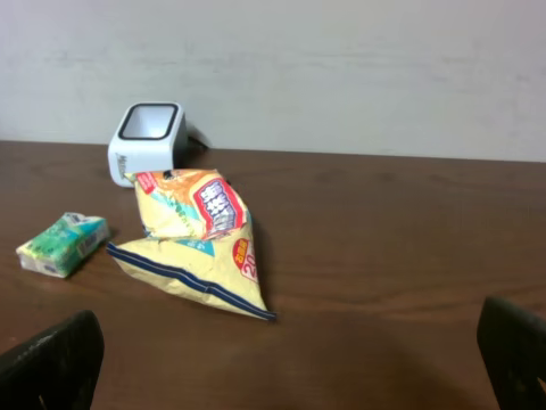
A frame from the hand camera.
the chip bag located at (196, 262) offset left or right of the fingertips = 66 millimeters left.
forward distance from the jaw tips along the gripper's pointing direction to the snack bag located at (192, 208) = 263 millimeters.
the snack bag located at (192, 208) lateral displacement relative to the gripper = 92 millimeters left.
camera depth of the chip bag located at (196, 262) = 278 millimeters.
